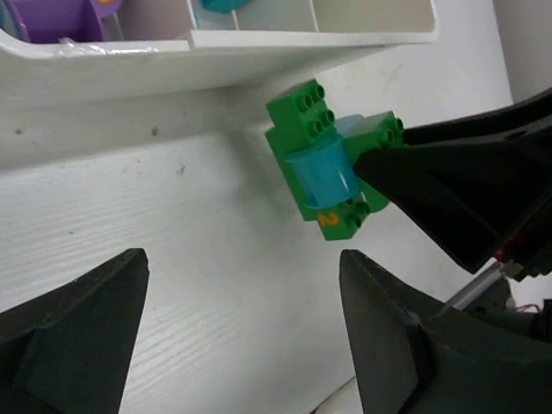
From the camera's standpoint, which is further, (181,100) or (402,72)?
(402,72)

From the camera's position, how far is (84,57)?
5.50 inches

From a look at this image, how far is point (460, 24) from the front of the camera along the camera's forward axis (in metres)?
0.546

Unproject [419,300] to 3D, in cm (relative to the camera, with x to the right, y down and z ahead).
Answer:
(3.1, 2.0, 9.9)

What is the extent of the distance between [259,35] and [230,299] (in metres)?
0.159

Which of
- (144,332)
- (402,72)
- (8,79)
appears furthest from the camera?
(402,72)

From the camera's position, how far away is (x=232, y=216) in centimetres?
28.7

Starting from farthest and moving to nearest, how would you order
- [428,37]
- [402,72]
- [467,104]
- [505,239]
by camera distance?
1. [467,104]
2. [402,72]
3. [428,37]
4. [505,239]

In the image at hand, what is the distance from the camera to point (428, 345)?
0.077 meters

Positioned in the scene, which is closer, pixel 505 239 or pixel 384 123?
pixel 505 239

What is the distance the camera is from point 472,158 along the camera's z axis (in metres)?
0.212

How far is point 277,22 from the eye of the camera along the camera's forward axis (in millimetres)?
270

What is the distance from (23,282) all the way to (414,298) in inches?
7.01

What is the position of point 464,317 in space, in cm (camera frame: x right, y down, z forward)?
(3.8, 2.2, 9.1)

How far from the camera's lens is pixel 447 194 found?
224mm

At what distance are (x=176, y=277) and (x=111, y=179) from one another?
6.5 centimetres

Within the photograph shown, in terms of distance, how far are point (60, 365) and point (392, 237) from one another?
0.350 m

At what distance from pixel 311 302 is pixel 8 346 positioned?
270 millimetres

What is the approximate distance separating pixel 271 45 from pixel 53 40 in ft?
0.285

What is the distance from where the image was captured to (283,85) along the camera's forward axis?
0.330 m

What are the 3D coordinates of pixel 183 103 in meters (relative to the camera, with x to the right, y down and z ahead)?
(-0.055, -0.062, 0.271)

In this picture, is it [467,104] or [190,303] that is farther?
[467,104]

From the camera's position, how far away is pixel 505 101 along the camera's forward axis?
24.35 inches
